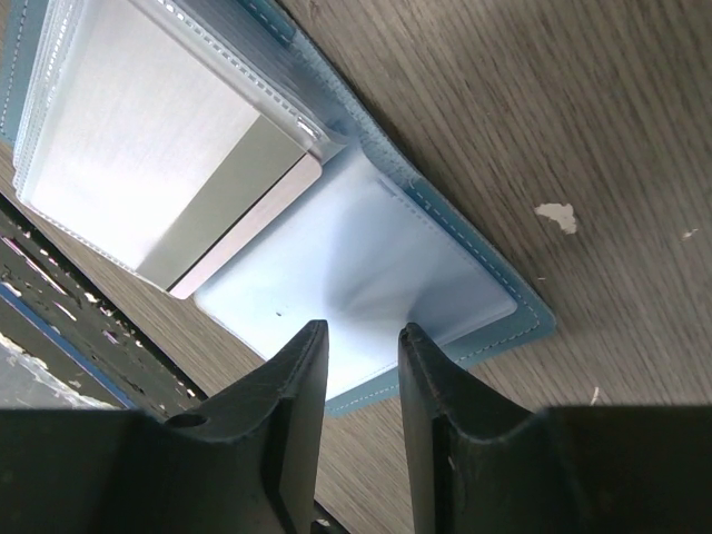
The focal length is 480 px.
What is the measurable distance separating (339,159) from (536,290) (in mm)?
62

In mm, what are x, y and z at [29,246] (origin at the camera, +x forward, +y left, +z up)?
(217, 145, 9)

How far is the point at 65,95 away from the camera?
4.53 inches

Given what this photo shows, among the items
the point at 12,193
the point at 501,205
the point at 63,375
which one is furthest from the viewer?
the point at 63,375

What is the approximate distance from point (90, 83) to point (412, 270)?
0.293 ft

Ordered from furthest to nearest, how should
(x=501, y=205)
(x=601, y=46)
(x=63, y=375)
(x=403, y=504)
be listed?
(x=63, y=375) → (x=403, y=504) → (x=501, y=205) → (x=601, y=46)

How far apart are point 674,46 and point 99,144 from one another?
128 mm

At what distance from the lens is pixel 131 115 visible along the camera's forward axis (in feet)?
0.37

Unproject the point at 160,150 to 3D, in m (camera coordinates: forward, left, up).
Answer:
(0.119, 0.047, 0.028)

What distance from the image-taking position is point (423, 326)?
0.477ft

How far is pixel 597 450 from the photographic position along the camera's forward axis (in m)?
0.03

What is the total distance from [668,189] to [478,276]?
0.05 meters

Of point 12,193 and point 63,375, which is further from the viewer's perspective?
point 63,375

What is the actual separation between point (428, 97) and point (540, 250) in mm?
47

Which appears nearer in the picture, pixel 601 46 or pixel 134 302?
pixel 601 46

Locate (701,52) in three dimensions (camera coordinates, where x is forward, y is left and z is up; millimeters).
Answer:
(83, -61, 38)

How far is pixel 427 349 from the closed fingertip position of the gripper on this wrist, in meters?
0.04

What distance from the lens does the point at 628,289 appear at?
0.382 feet

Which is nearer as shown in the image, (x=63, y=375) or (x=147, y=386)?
(x=147, y=386)

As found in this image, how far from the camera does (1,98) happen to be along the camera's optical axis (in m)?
0.16

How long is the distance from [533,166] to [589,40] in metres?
0.03

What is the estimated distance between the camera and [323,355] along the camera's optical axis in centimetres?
13.1

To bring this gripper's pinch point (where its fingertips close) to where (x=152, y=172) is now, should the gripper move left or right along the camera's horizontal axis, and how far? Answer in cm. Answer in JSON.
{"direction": "left", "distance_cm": 5.3}

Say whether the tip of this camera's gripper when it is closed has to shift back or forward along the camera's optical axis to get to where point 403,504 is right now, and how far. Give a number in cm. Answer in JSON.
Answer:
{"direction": "forward", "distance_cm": 8.5}

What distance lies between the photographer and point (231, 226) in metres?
0.13

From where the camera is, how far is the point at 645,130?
0.307 ft

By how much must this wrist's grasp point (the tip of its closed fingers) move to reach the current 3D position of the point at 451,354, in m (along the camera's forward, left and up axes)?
(0.002, -0.029, -0.008)
